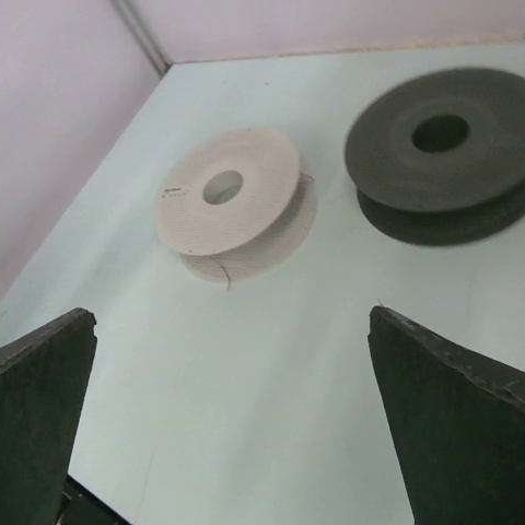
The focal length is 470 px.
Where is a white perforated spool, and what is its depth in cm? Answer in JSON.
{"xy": [203, 229], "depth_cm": 54.3}
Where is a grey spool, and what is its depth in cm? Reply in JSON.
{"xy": [448, 139], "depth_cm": 48.1}
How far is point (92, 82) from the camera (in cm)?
88.4
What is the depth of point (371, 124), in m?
0.52
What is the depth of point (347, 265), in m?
0.52
